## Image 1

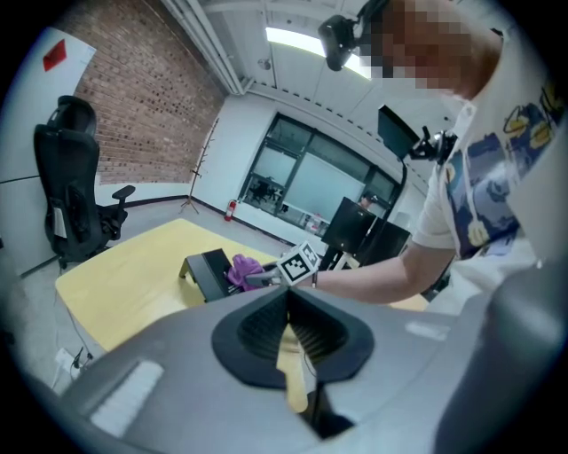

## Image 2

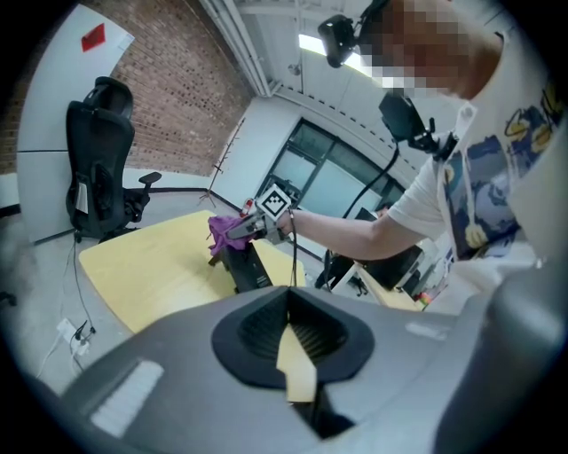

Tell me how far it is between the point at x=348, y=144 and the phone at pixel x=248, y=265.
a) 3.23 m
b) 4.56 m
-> a
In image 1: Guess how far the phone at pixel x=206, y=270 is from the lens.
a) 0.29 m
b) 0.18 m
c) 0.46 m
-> a
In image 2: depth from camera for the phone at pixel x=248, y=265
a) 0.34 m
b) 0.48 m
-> a
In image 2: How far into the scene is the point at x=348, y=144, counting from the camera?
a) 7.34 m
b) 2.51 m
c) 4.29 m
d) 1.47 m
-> b
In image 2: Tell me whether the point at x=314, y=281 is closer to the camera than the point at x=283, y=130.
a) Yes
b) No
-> a
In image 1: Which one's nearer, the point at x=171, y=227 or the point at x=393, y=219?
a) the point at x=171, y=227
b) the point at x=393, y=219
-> a
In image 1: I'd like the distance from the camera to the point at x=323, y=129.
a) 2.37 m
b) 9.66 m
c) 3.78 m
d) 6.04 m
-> a
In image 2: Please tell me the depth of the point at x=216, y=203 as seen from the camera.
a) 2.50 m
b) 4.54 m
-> a
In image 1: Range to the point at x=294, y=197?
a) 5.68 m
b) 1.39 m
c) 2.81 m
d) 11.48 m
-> c
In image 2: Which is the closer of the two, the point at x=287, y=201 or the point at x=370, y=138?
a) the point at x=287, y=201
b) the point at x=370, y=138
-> a
